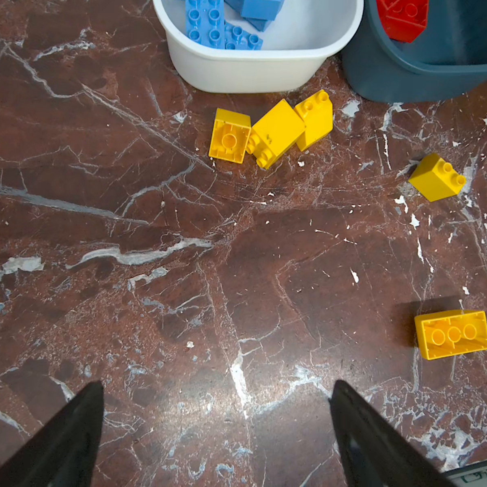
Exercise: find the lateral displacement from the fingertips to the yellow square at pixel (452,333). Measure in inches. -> 8 in right
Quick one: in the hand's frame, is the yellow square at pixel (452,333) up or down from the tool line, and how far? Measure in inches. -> 4 in down
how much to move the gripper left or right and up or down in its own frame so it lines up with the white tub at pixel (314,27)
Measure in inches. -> 4 in right, 6 in up
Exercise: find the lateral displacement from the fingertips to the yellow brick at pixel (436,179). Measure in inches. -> 8 in right
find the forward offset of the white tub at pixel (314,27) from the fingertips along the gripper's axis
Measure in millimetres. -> around 257 mm
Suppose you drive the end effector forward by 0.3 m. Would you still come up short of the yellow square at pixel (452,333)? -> no
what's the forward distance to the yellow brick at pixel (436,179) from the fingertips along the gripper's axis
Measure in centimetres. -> around 19 cm
